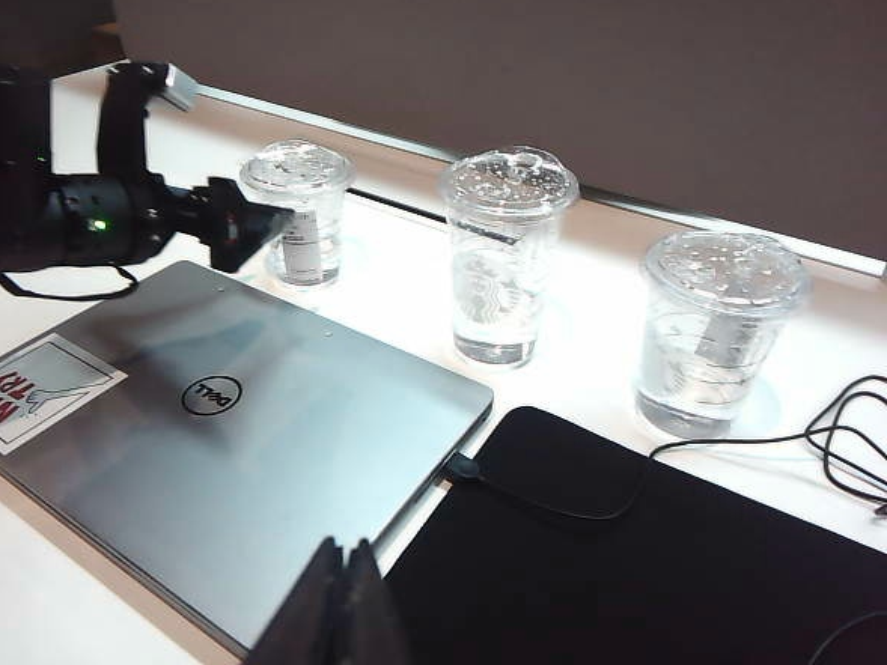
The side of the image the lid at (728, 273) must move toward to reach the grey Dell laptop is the left.
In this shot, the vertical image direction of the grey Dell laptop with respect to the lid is down.
